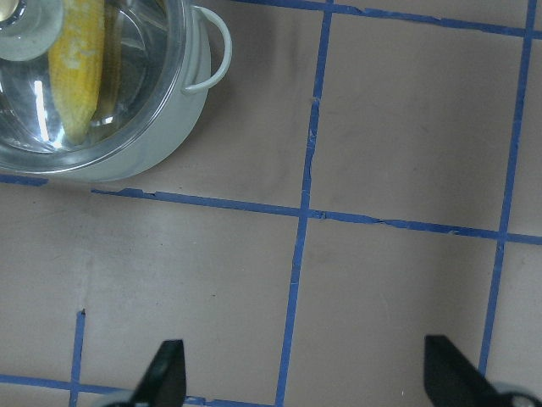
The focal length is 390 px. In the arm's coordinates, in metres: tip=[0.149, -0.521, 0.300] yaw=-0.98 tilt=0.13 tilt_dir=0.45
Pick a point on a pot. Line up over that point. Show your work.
Pot: pixel (162, 144)
Where the gripper would land: (281, 260)
Offset right in the image ~ -0.113 m
Offset up in the image ~ 0.122 m
Image right, in the arm's axes = (cos(yaw), sin(yaw)) = (cos(-0.98), sin(-0.98)) = (0.557, -0.830)
Image up, in the arm's axes = (-sin(yaw), cos(yaw)) = (0.830, 0.557)
Move = offset right * image right + offset up * image up = -0.113 * (0.557, -0.830) + 0.122 * (0.830, 0.557) = (0.038, 0.162) m
Goal = tip + move = (0.149, -0.521) + (0.038, 0.162) = (0.187, -0.359) m
Length of the move = sqrt(0.038**2 + 0.162**2) = 0.166 m
Lined up to begin with (within 0.02 m)? 0.166 >= 0.02, so no
